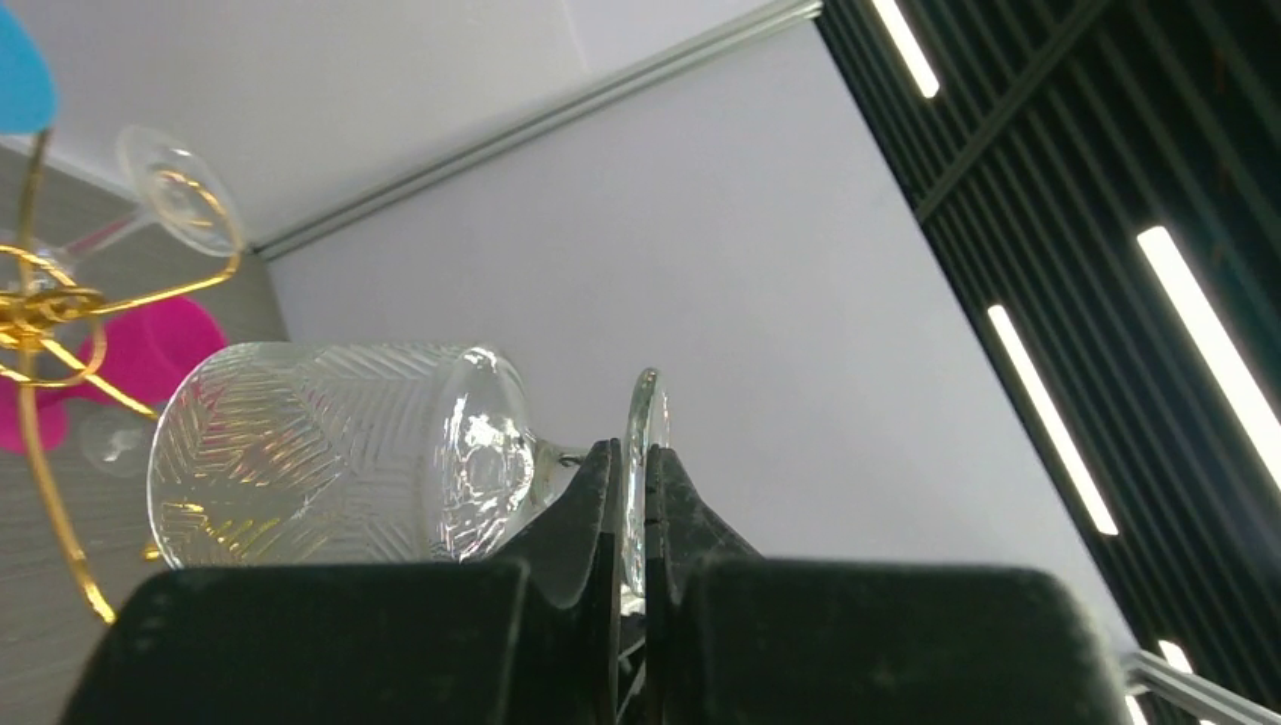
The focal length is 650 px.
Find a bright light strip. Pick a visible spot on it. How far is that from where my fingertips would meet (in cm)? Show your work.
Where the fingertips would meet: pixel (626, 444), depth ~ 14.9 cm
Bright light strip: pixel (1015, 351), depth ~ 270.2 cm
Ahead = object depth - fingertip depth = 270.2 - 14.9 = 255.3 cm
Right of the fingertips ~ 156.8 cm
Down from the fingertips ~ -7.2 cm
Straight-line distance = sqrt(ahead**2 + right**2 + down**2) = sqrt(255.3**2 + 156.8**2 + (-7.2)**2) = 299.7 cm
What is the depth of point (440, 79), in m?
0.846
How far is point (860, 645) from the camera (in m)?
0.031
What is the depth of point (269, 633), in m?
0.031
